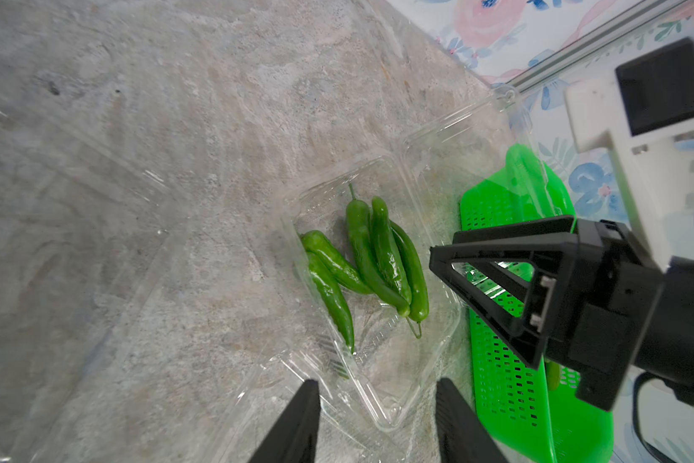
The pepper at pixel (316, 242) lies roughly 13.9 centimeters from the fingertips.
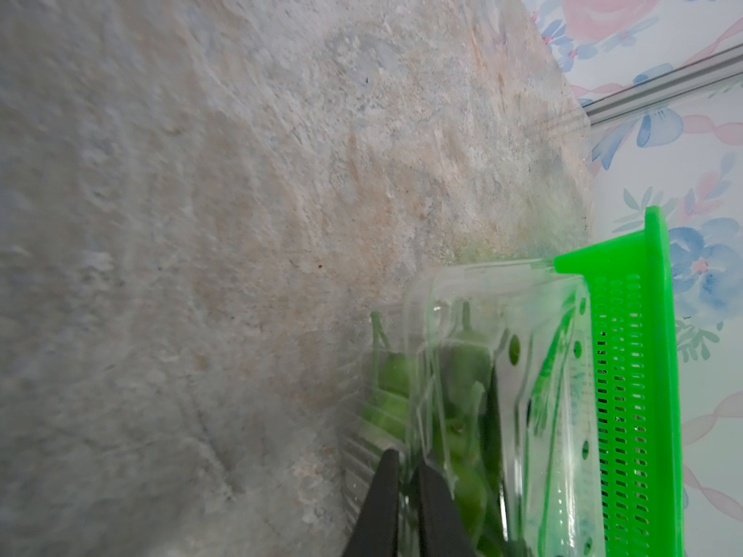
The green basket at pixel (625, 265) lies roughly 25.3 centimeters from the fingertips.
